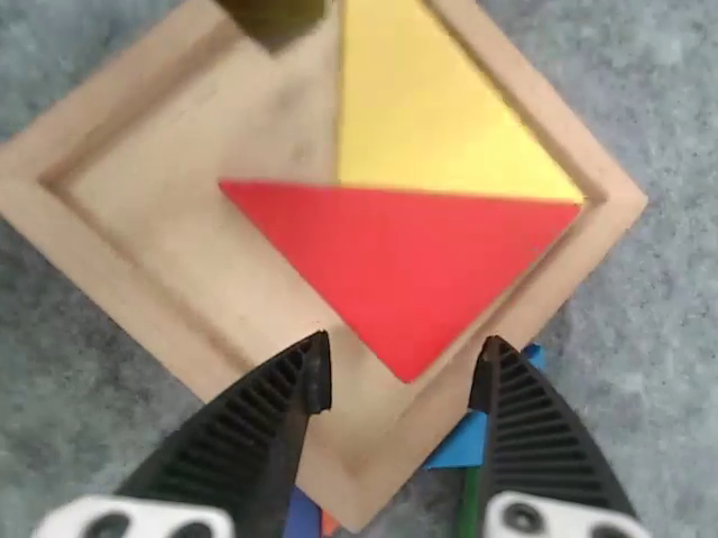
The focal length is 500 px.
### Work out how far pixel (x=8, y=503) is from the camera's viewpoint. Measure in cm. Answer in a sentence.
The z-distance from the camera to pixel (x=8, y=503) is 12.3 centimetres.

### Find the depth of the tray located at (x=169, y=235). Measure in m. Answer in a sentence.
The tray located at (x=169, y=235) has a depth from the camera of 0.128 metres.

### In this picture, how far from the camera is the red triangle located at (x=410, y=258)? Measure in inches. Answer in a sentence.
The camera sees the red triangle located at (x=410, y=258) at a depth of 5.4 inches.

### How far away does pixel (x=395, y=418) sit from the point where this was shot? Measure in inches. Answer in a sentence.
Pixel (x=395, y=418) lies at roughly 5.6 inches from the camera.

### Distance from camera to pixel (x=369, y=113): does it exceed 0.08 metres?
Yes.

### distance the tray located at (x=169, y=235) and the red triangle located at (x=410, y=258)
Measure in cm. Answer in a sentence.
Taking depth into account, the tray located at (x=169, y=235) and the red triangle located at (x=410, y=258) are 6.2 centimetres apart.

